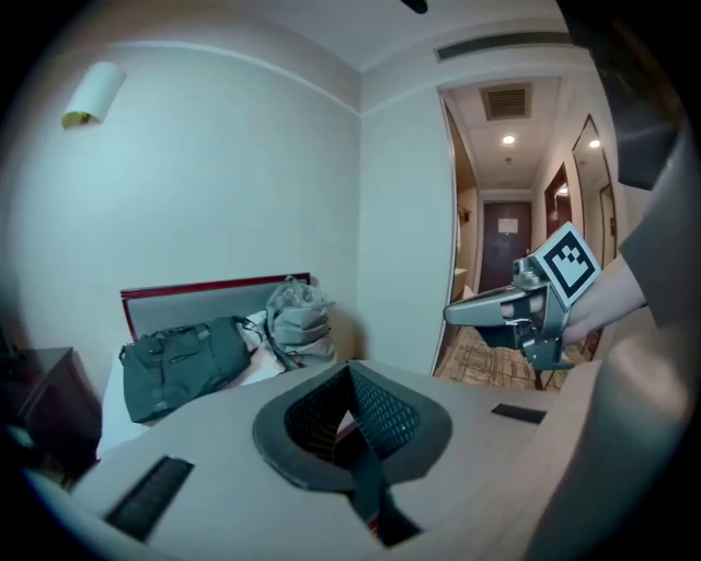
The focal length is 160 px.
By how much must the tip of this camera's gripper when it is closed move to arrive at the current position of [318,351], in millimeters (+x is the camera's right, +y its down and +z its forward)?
(-125, 250, 552)

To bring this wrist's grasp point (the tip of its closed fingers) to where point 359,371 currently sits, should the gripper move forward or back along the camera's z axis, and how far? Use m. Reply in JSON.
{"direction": "back", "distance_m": 0.020}

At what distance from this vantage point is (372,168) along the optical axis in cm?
107.9

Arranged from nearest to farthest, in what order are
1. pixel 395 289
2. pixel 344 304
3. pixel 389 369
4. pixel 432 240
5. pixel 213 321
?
pixel 389 369, pixel 213 321, pixel 432 240, pixel 395 289, pixel 344 304

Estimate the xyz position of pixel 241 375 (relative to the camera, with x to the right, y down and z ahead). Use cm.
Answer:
(-34.3, 31.6, 44.8)

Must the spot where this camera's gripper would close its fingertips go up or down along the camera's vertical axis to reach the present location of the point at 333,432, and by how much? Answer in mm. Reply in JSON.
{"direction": "down", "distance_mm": 41}

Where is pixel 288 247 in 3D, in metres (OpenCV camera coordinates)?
(-0.310, -0.175, 0.861)

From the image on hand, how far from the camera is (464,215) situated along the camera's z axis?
1971mm

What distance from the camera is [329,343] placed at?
0.737m

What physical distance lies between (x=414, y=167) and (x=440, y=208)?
1.069ft

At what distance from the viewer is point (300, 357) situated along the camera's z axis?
63.0cm

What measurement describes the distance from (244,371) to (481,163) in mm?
2870

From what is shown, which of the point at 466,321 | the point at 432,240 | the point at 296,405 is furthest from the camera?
the point at 432,240

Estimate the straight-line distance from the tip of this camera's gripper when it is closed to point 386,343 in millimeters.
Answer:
1171

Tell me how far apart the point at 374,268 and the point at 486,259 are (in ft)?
8.074

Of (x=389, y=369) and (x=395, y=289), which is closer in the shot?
(x=389, y=369)

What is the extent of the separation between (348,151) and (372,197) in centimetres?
39.9

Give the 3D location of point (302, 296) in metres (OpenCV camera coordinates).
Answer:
(-0.205, 0.081, 0.773)

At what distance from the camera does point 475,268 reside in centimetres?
234.6

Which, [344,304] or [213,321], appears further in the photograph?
[344,304]

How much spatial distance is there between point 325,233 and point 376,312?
0.667m

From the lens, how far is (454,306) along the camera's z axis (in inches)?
7.73

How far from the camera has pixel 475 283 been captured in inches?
94.99

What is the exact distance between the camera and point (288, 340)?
0.599 m

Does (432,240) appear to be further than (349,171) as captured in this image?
No

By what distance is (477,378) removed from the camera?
1124 millimetres

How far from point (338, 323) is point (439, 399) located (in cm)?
119.7
